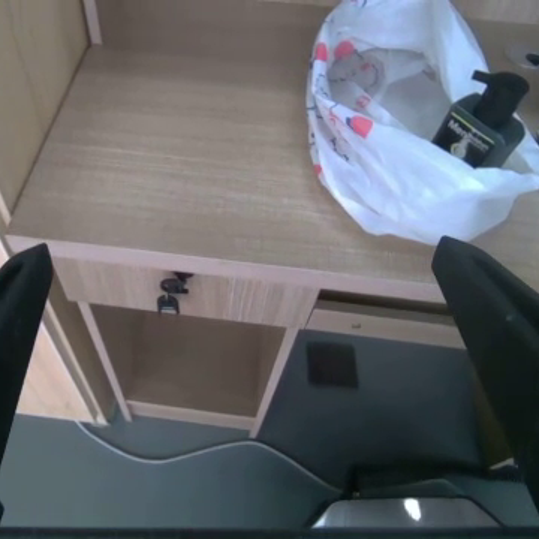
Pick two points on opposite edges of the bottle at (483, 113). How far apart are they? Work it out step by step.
Physical size ≈ 6.3 cm
Endpoints: (460, 99), (522, 137)
Size in the image = √((522 - 460)² + (137 - 99)²) = 73 px
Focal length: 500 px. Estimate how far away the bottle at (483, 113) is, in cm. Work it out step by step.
Depth = focal length × physical size / size in the image = 500 × 6.3 / 73 = 43.2 cm
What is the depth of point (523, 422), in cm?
9.6
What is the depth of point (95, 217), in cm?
48.8
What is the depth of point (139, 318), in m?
1.033
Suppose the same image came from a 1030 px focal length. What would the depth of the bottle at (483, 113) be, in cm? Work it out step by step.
Depth = focal length × physical size / size in the image = 1030 × 6.3 / 73 = 88.9 cm
